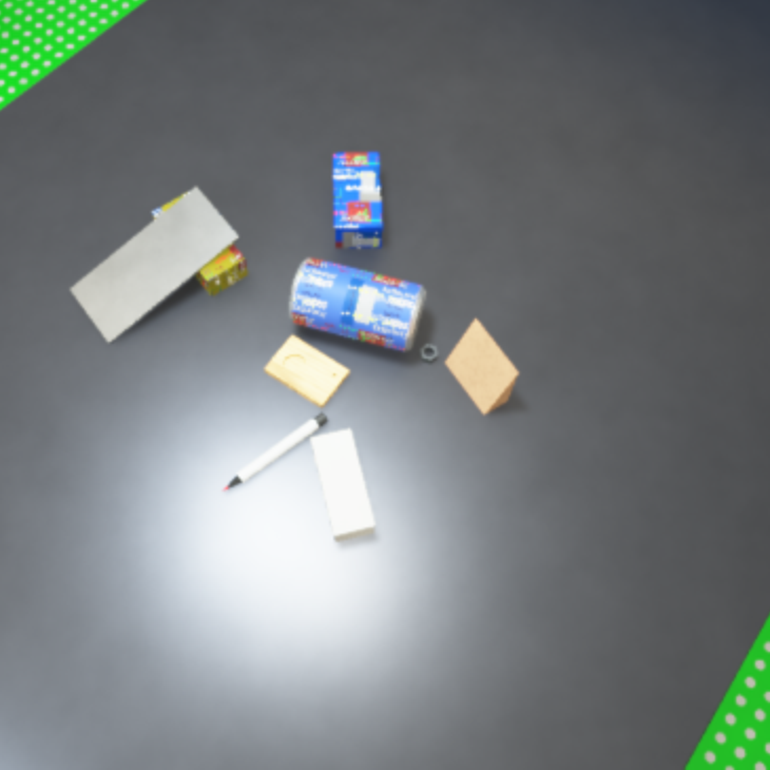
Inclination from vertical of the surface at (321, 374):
89 degrees
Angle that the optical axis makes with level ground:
65 degrees
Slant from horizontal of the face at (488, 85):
0 degrees
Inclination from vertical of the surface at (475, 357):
24 degrees
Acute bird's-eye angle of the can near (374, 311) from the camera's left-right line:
15 degrees
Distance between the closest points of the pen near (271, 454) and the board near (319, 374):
0.7 centimeters
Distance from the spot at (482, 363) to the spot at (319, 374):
15.7 centimeters
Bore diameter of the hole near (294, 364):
2.3 centimeters
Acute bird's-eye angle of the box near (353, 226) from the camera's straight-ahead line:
7 degrees
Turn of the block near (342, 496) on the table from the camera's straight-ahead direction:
19 degrees
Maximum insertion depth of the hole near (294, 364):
0.5 centimeters
